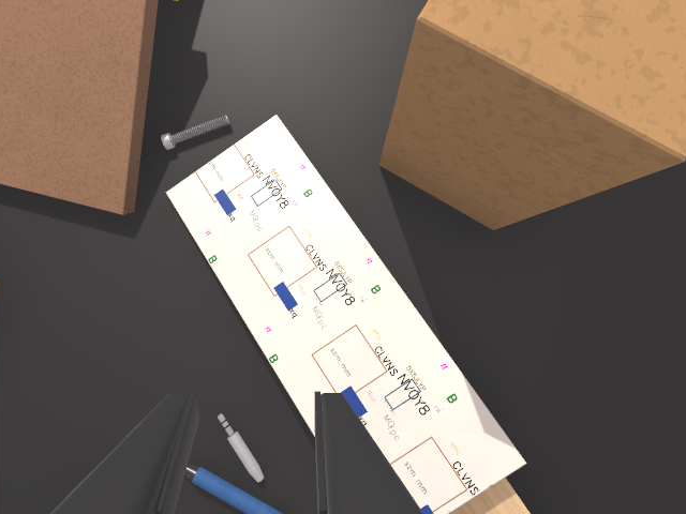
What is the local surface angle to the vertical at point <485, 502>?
90 degrees
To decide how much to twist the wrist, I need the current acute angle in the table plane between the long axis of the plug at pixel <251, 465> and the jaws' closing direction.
56 degrees
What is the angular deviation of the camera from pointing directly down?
3 degrees
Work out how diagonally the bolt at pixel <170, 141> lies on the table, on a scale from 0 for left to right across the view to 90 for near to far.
19 degrees
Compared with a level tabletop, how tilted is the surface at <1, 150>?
18 degrees
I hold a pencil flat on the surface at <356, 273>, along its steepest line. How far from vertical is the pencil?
82 degrees
